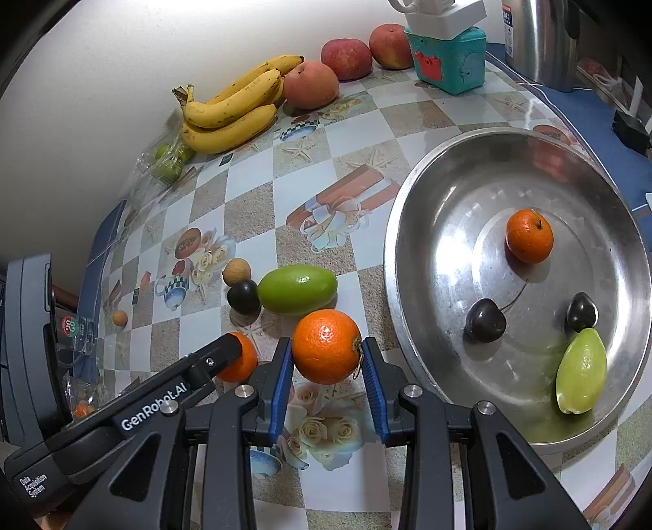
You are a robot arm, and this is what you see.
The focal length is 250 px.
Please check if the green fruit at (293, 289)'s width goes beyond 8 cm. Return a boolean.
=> False
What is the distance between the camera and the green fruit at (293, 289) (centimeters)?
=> It's about 16.6 cm away.
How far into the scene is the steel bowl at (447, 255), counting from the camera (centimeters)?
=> The depth is 16.3 cm.
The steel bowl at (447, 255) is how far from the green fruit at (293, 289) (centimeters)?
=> Around 11.1 cm, point to point.
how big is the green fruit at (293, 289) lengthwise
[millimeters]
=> Approximately 56 mm.
